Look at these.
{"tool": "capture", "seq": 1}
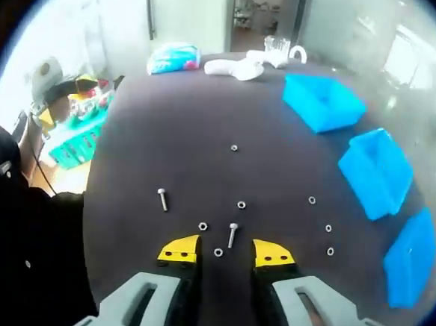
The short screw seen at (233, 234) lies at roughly fourteen centimetres from the camera.
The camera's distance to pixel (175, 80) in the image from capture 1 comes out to thirty-two centimetres.
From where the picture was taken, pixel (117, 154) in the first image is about twenty centimetres away.
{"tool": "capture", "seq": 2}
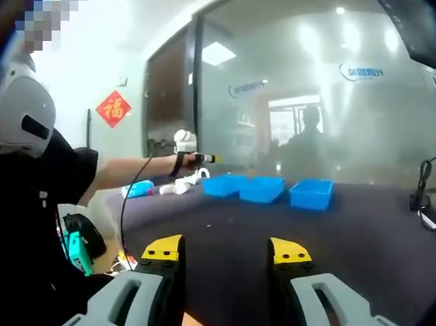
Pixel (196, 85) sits one hundred nine centimetres from the camera.
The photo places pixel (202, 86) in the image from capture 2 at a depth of one hundred five centimetres.
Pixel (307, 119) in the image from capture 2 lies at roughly sixty-two centimetres from the camera.
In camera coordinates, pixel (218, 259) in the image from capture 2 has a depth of twenty-two centimetres.
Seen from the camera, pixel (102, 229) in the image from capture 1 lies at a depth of fourteen centimetres.
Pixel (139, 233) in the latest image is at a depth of thirty centimetres.
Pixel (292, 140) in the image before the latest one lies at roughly twenty-one centimetres from the camera.
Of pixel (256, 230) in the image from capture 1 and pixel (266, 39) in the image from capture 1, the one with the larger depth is pixel (266, 39) in the image from capture 1.
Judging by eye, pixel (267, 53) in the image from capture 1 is thirty-eight centimetres from the camera.
